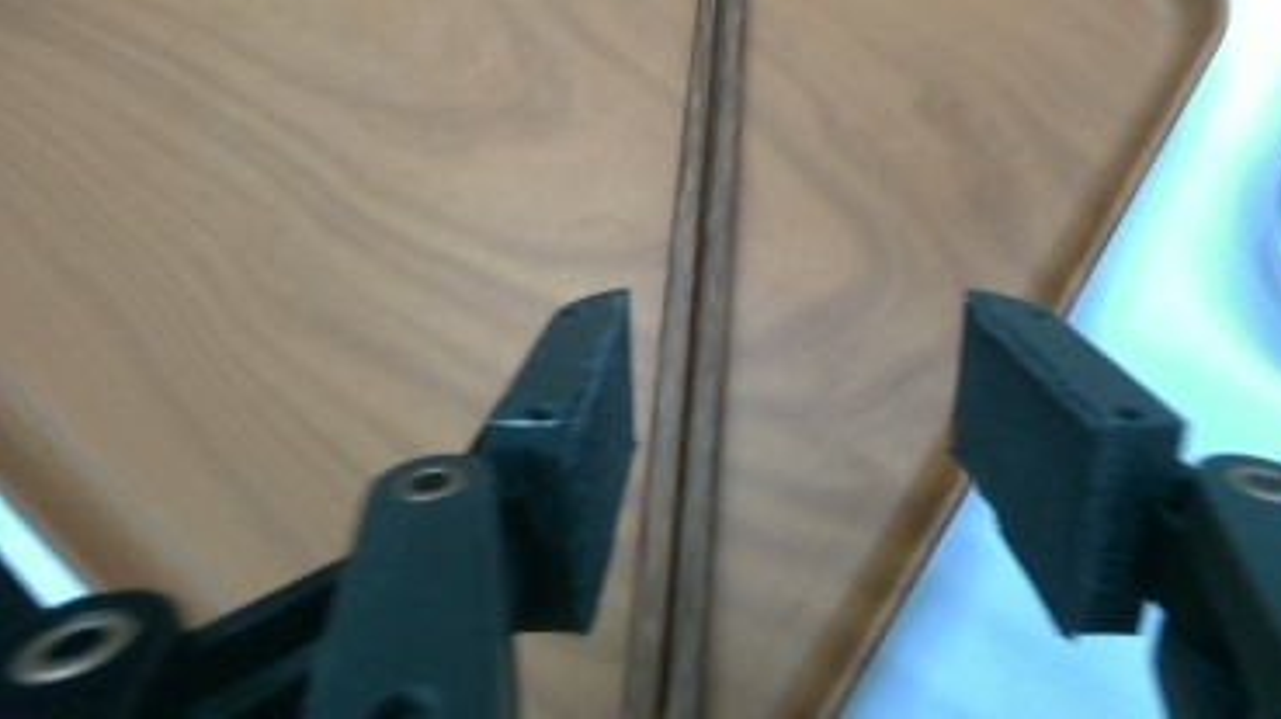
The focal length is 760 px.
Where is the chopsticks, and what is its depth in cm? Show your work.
Location: (709, 147)
Endpoints: (665, 299), (731, 305)
Span in the image = sqrt((731 - 665)^2 + (305 - 299)^2) = 66 px
True span: about 1.5 cm
Depth = focal length * true span / span in the image = 760 * 1.5 / 66 = 17.3 cm
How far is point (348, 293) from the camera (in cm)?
17.5
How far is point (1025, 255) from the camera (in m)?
0.166
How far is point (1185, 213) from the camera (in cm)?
17.0
